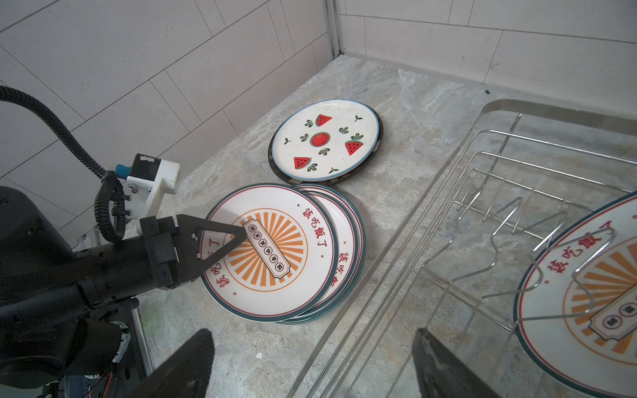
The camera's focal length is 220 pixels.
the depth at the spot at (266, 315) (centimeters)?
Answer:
roughly 26.6 cm
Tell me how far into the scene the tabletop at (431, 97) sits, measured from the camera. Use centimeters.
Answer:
roughly 44.8 cm
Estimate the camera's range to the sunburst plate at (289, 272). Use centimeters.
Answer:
roughly 28.8 cm
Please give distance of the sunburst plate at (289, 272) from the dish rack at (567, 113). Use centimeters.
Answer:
roughly 33.4 cm
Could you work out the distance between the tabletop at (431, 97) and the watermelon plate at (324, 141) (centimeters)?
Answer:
roughly 23.4 cm
